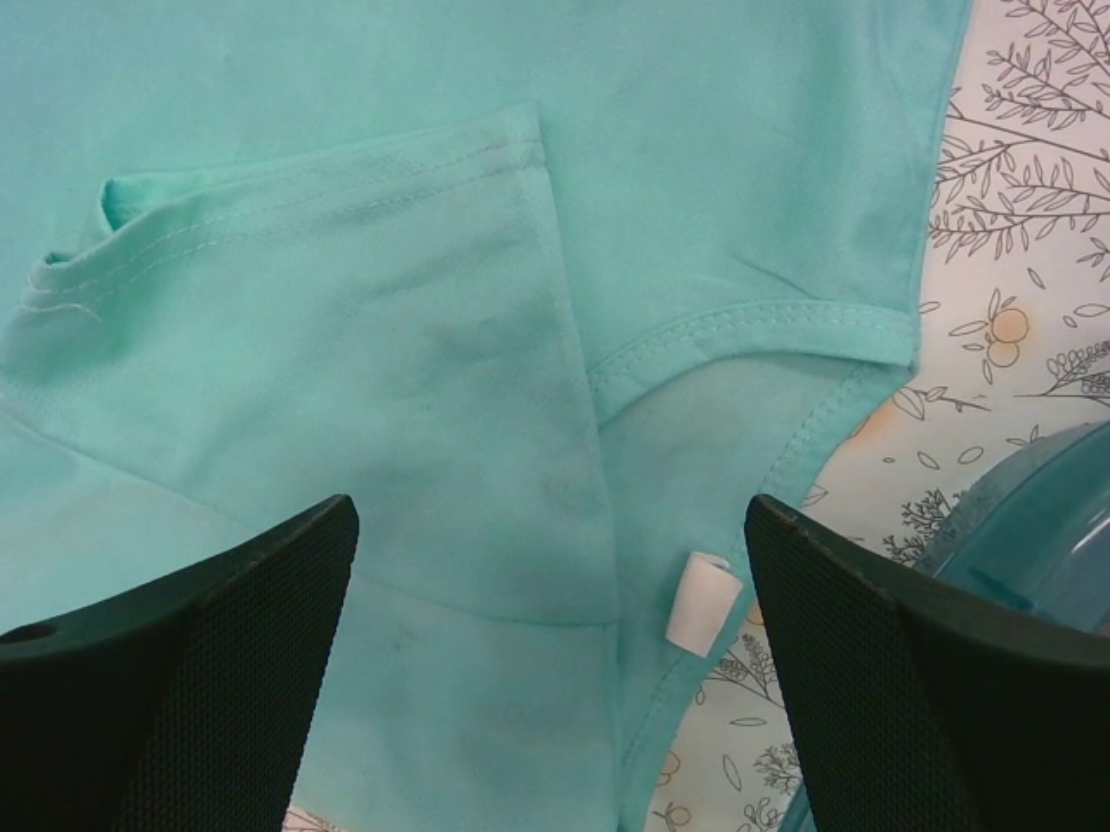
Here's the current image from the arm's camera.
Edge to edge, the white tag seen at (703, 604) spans 16mm.
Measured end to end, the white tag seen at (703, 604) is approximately 28mm.
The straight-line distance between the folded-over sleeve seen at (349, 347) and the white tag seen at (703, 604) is 126mm.
